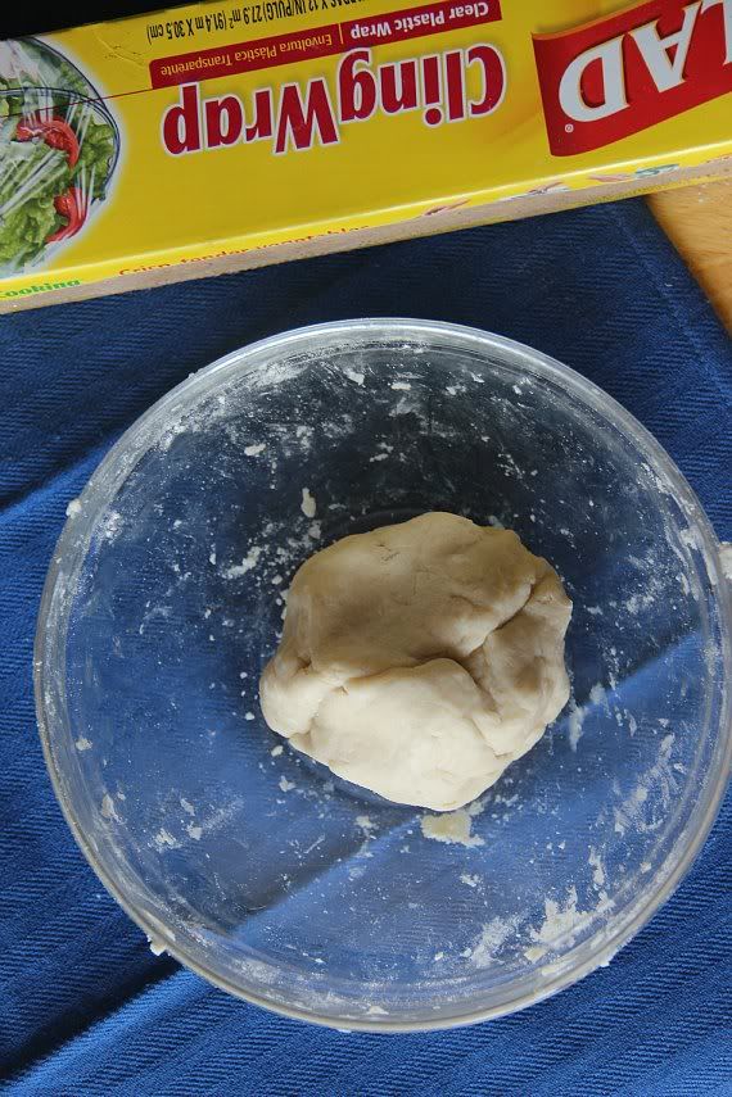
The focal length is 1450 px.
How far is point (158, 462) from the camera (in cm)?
44.4
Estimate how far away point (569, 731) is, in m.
0.44
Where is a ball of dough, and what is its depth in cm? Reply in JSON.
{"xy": [420, 660], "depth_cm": 40.4}
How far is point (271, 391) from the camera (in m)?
0.44
